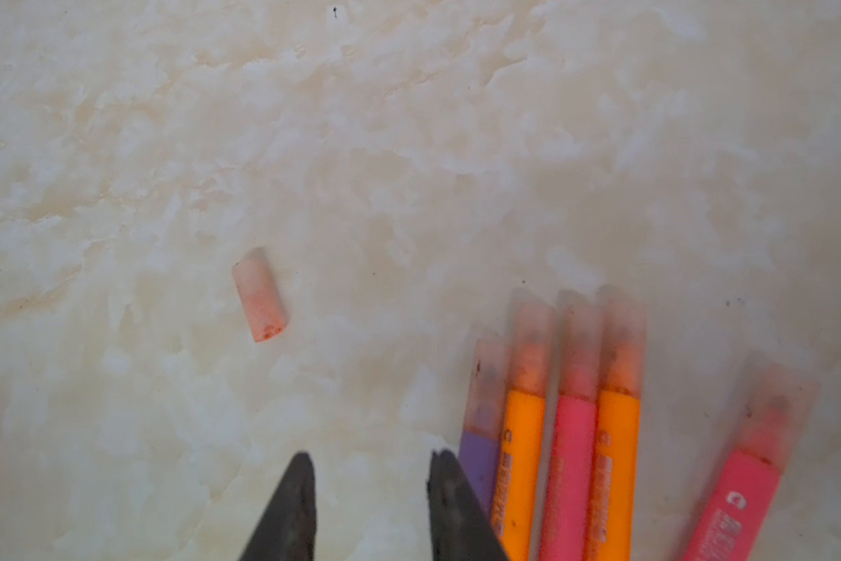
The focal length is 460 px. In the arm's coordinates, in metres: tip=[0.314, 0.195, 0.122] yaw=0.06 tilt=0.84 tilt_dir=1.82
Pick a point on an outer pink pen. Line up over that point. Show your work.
Outer pink pen: at (724, 537)
Spot straight below the gripper: (417, 435)
Offset right in the picture ≈ 0.107 m
Offset up in the picture ≈ -0.028 m
Picture right, in the arm's axes = (cos(yaw), sin(yaw)) = (cos(0.06), sin(0.06)) = (0.998, 0.060)
Picture up, in the arm's axes = (-sin(yaw), cos(yaw)) = (-0.060, 0.998)
Move = offset right * picture right + offset up * picture up = 0.107 * (0.998, 0.060) + (-0.028) * (-0.060, 0.998) = (0.108, -0.022) m
Target = tip + move = (0.314, 0.195) + (0.108, -0.022) = (0.422, 0.173) m
Length of the move = sqrt(0.108^2 + (-0.022)^2) = 0.110 m
Lined up already (within 0.02 m)? 0.110 >= 0.02, so no
